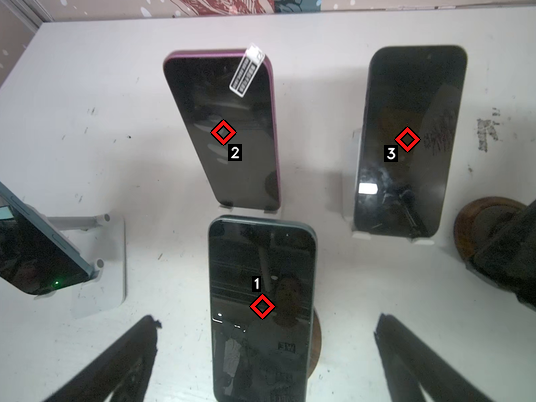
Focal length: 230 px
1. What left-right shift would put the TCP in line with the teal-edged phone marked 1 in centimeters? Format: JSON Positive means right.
{"right_cm": -0.3}
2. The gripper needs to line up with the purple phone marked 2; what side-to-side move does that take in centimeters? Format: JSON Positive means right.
{"right_cm": -3.3}
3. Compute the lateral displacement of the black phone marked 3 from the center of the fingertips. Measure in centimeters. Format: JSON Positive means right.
{"right_cm": 12.0}
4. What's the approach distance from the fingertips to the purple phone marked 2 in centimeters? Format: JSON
{"answer_cm": 11.5}
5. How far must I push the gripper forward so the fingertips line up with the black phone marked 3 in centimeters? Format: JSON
{"answer_cm": 12.9}
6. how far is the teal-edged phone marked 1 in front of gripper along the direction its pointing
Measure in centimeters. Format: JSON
{"answer_cm": 4.4}
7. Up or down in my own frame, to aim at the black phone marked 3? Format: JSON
{"answer": "up"}
